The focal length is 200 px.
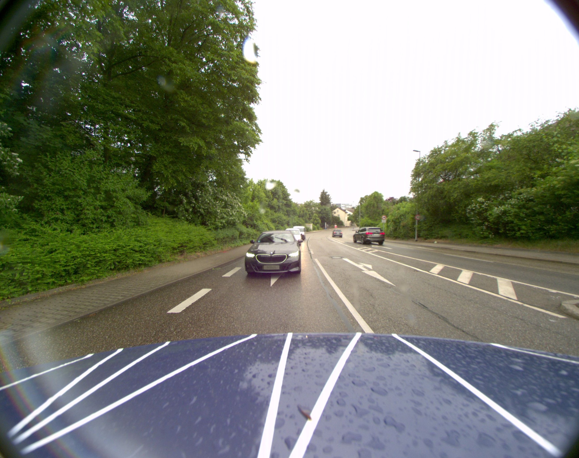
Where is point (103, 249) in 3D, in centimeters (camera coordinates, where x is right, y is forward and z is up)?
(-529, 574, -52)

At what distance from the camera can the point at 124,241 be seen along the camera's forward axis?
6.49m

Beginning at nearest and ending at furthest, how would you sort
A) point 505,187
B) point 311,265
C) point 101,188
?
point 101,188 < point 311,265 < point 505,187

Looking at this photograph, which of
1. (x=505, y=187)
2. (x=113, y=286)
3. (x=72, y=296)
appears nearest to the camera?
(x=72, y=296)

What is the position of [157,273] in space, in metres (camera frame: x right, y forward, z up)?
(-4.79, 7.31, -1.51)

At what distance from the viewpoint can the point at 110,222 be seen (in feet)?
21.3

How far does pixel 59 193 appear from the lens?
5612 mm

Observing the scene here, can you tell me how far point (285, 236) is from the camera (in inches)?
331

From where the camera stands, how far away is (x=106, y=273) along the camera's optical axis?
608 centimetres

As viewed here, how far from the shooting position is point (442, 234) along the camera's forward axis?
19782mm

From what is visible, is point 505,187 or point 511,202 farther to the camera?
point 505,187

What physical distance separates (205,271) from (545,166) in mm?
18697

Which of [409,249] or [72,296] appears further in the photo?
[409,249]

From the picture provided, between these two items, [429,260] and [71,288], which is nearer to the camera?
[71,288]

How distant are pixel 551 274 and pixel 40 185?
17330mm

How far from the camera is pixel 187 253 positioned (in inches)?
373

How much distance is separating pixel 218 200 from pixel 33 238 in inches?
394

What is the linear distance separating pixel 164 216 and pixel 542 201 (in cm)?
2180

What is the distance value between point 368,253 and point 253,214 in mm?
15021

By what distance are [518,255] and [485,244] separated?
155 inches

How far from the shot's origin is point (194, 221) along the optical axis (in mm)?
12544

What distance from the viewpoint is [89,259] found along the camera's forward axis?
533cm

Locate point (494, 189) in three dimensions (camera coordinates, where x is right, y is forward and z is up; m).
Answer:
(16.87, 16.87, 3.48)
